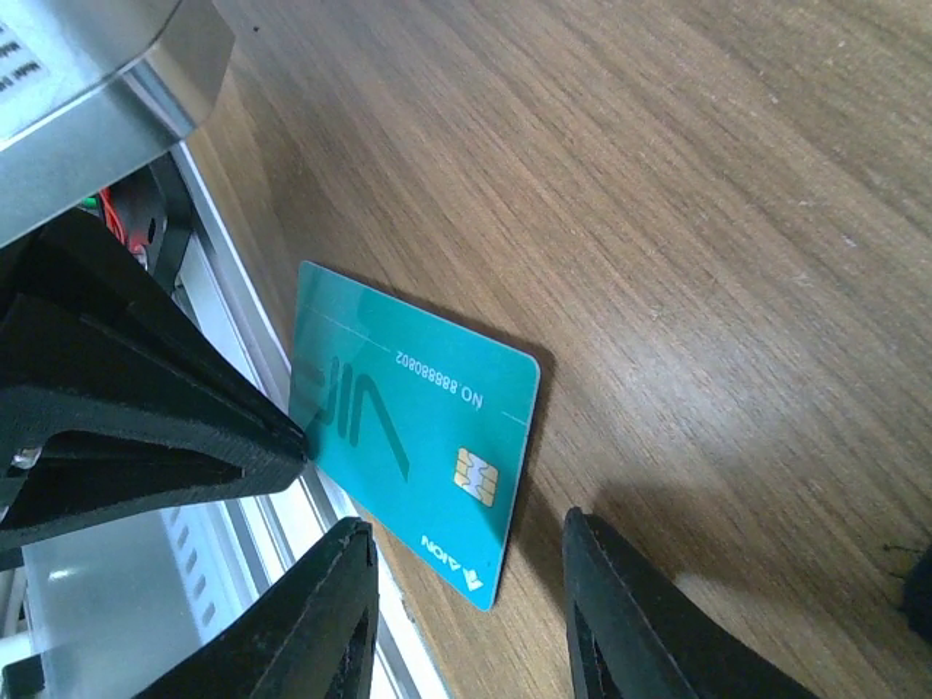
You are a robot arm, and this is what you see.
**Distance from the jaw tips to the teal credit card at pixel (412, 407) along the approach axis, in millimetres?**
Approx. 37 mm.

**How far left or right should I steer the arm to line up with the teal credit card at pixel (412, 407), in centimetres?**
1.3 cm left to line up with the teal credit card at pixel (412, 407).

